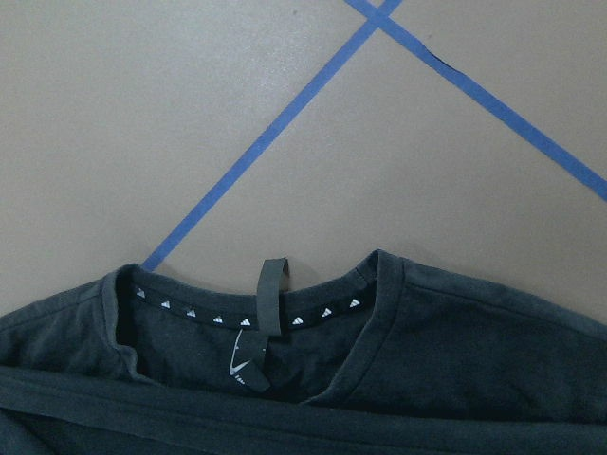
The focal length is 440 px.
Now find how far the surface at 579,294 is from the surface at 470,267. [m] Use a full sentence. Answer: The direct distance between the surface at 470,267 and the surface at 579,294 works out to 0.063 meters.
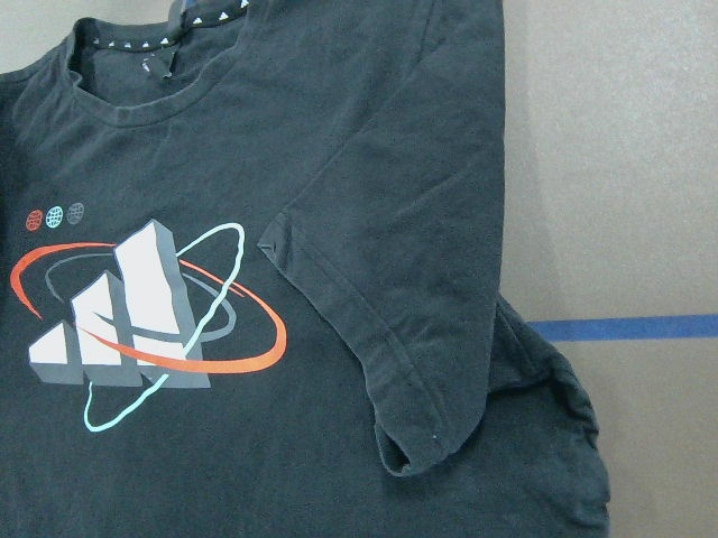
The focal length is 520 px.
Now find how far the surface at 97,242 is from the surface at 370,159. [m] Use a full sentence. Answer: The direct distance between the surface at 370,159 and the surface at 97,242 works out to 0.220 meters.
